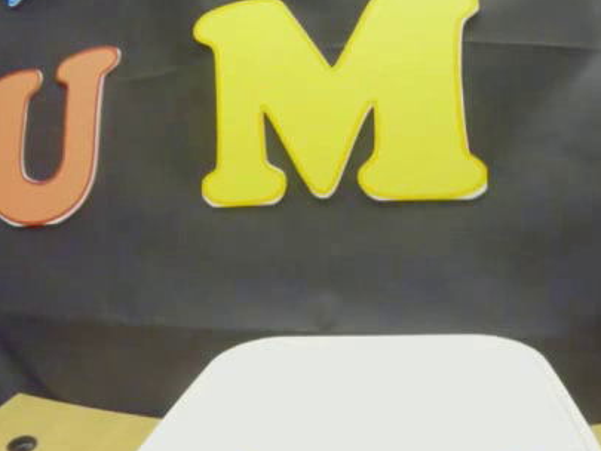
What distance separates the spot at pixel (445,141) from the spot at pixel (106,399)?
[A] 8 centimeters
[B] 16 centimeters
[C] 33 centimeters
[D] 69 centimeters
-> D
At what distance from the camera does the spot at pixel (198,233) appear?
[A] 44 centimeters
[B] 62 centimeters
-> B
Out of the spot at pixel (445,141) and the spot at pixel (83,30), which is closer in?
[A] the spot at pixel (83,30)
[B] the spot at pixel (445,141)
-> B
Which of the spot at pixel (54,190) and the spot at pixel (303,42) is at the front, depth-wise?
[A] the spot at pixel (54,190)
[B] the spot at pixel (303,42)
-> B
